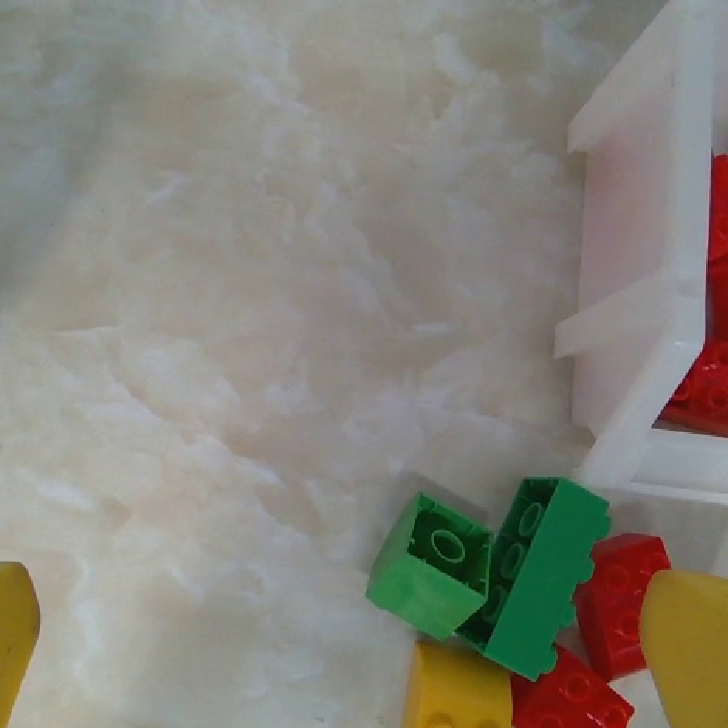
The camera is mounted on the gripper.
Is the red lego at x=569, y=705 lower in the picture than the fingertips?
Yes.
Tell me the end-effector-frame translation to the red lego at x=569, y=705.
Right by 0.077 meters, down by 0.115 meters, forward by 0.064 meters.
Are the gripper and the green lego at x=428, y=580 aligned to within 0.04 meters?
No.
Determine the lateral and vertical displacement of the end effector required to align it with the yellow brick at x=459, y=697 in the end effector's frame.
Right by 0.040 meters, down by 0.112 meters.
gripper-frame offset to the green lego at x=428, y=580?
Right by 0.029 meters, down by 0.073 meters, forward by 0.079 meters.
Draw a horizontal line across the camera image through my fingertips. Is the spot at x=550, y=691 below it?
Yes.
